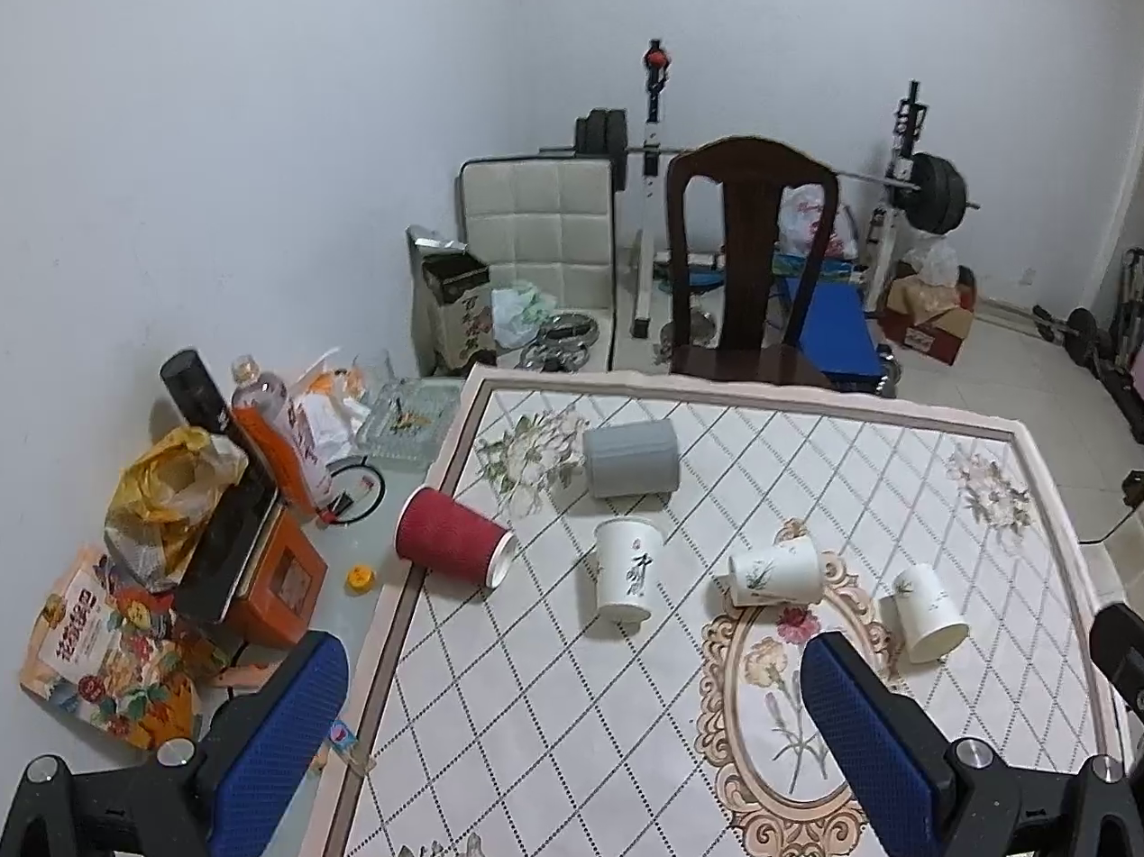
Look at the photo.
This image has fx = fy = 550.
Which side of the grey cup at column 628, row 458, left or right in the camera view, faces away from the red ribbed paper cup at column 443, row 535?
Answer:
Right
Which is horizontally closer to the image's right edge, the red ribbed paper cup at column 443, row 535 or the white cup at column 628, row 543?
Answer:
The white cup
